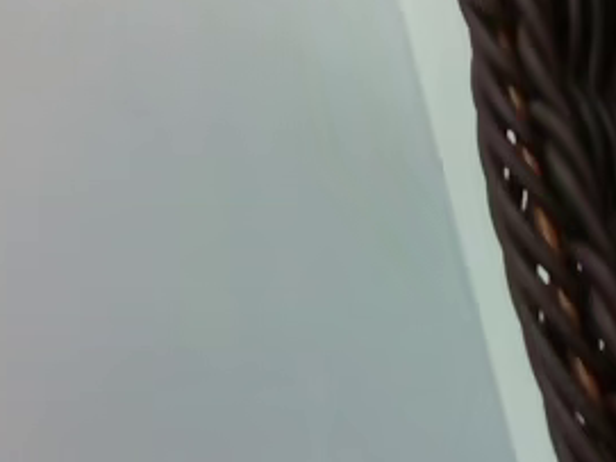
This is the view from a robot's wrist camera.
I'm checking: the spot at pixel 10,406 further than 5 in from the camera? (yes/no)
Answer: yes
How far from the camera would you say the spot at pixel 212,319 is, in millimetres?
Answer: about 363 mm
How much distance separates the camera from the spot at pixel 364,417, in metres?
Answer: about 0.379 m
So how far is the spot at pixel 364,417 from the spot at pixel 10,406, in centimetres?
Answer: about 10.7 cm
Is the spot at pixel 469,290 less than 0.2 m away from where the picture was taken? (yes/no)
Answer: no
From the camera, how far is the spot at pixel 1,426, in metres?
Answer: about 0.305 m
